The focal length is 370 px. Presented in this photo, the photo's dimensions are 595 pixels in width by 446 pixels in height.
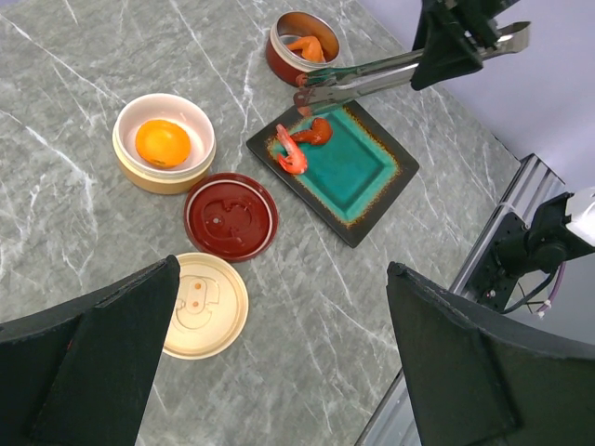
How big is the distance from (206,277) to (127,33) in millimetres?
376

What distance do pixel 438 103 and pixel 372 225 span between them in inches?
13.70

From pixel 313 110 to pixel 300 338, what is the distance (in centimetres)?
29.0

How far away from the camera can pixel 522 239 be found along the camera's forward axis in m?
0.551

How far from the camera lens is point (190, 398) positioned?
1.251 ft

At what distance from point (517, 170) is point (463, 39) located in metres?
0.473

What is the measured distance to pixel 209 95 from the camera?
1.737ft

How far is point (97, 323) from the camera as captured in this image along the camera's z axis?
0.292ft

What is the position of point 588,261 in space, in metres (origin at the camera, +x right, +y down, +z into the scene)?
(0.561, 0.070, 0.692)

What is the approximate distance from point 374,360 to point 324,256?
0.148 m

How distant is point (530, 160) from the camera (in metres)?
0.747

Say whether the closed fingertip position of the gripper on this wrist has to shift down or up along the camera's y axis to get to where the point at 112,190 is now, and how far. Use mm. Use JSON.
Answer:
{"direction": "up", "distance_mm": 60}

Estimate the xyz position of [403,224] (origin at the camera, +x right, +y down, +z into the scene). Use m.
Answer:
(0.168, -0.001, 0.567)

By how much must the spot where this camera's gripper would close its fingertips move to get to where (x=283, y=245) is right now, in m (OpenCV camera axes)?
(-0.012, 0.009, 0.333)

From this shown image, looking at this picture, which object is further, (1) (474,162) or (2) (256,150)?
(1) (474,162)

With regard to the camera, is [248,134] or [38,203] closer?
[38,203]

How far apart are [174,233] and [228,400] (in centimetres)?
20.0

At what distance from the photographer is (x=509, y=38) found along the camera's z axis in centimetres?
36.7

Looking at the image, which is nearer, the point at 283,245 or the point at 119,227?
the point at 119,227

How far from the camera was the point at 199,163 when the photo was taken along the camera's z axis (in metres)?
0.422

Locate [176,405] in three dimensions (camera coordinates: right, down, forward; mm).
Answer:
(-125, 187, 374)

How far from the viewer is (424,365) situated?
10.7 centimetres

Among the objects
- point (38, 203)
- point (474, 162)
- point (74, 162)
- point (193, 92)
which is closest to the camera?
point (38, 203)

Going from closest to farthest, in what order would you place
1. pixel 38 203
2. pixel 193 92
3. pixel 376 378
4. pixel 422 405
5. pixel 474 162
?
pixel 422 405
pixel 38 203
pixel 376 378
pixel 193 92
pixel 474 162

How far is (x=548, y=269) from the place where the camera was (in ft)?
1.698

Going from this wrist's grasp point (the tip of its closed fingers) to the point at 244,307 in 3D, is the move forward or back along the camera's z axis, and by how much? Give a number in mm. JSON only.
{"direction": "forward", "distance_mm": 269}

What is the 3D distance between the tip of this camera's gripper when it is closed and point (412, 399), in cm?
6.7
